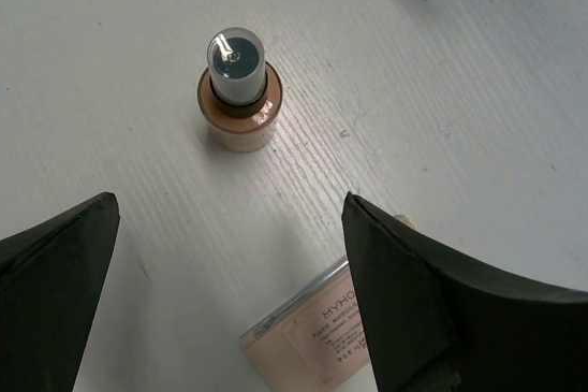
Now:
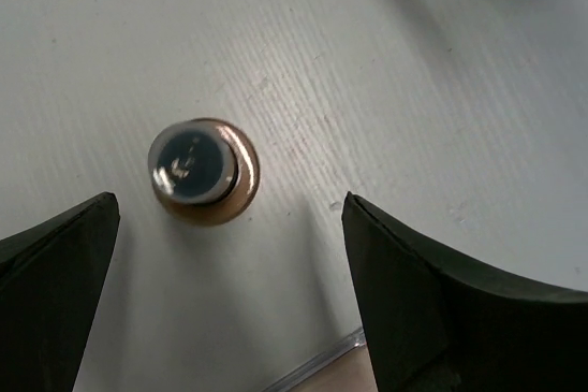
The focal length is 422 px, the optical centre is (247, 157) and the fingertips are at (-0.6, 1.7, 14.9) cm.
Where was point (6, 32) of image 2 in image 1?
[61, 20]
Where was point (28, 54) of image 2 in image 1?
[80, 35]
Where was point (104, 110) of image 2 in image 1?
[146, 74]
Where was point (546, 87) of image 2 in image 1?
[509, 22]
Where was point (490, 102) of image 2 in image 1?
[464, 38]
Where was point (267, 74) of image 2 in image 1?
[277, 33]
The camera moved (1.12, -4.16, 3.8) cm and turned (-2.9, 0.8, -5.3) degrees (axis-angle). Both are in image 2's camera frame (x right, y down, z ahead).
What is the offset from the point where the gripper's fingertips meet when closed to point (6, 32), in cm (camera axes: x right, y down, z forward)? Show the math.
In image 1: (61, 20)
Lens distortion: small
Without the rotation = (61, 20) rotated by (2.9, -0.8, 5.3) degrees = (65, -22)
Disparity in x = 65 − 6 = 59 px
Pixels from centre = 65 − 247 = -182 px
Depth = (focal length × move right − pixels from centre × move ahead) / disparity = (422 × 1.12 − (-182) × 3.8) / 59 = (472.64 − (-691.6)) / 59 = 1164.24 / 59 = 19.7 cm
Right of the camera ≈ -11.4 cm
Down from the camera ≈ -5.9 cm
From the fingertips = (right, down, depth) − fingertips = (-11.4, -5.9, 19.7) − (-0.6, 1.7, 14.9) = (-10.8, -7.6, 4.8) cm
Between the fingers? no
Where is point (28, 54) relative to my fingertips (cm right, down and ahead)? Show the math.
In image 1: (80, 35)
Lens distortion: small
Without the rotation = (80, 35) rotated by (2.9, -0.8, 5.3) degrees = (84, -5)
Disparity in y = -5 − 54 = -59 px
Pixels from centre = -5 − 157 = -162 px
Depth = (focal length × move down − pixels from centre × move ahead) / disparity = (422 × (-4.16) − (-162) × 3.8) / (-59) = (-1755.52 − (-615.6)) / (-59) = -1139.92 / (-59) = 19.3 cm
Right of the camera = (x − centre x) × depth / focal length = (28 − 247) × 19.3 / 422 = -10.0 cm
Down from the camera = (y − centre y) × depth / focal length = (54 − 157) × 19.3 / 422 = -4.7 cm
From the fingertips = (right, down, depth) − fingertips = (-10.0, -4.7, 19.3) − (-0.6, 1.7, 14.9) = (-9.4, -6.4, 4.4) cm
Between the fingers? no
